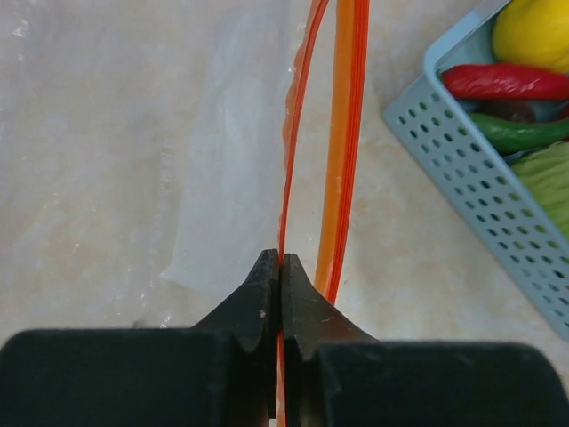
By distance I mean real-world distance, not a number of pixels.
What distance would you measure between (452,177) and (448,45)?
0.100 metres

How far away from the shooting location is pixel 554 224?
0.260m

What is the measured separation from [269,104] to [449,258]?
7.91 inches

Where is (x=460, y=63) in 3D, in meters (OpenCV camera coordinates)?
(0.164, -0.139, 0.357)

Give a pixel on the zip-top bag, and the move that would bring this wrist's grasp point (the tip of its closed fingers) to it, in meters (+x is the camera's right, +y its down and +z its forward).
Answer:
(119,178), offset (-0.118, -0.045, 0.129)

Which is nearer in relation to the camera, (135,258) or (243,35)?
(135,258)

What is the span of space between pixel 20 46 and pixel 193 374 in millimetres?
332

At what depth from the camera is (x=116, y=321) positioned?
0.872 feet

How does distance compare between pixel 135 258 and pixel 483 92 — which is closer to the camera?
pixel 135 258

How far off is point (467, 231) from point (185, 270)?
242 millimetres

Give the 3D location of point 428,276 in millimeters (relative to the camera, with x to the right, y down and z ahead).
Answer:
(122, 53, 326)

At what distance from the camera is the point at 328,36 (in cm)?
33.3

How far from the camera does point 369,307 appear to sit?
31.0cm

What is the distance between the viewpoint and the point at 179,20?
0.996 ft

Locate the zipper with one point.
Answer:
(292, 134)

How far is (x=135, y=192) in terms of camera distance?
0.916 ft

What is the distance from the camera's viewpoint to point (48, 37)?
27.8 centimetres

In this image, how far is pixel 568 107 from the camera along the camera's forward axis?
1.103ft
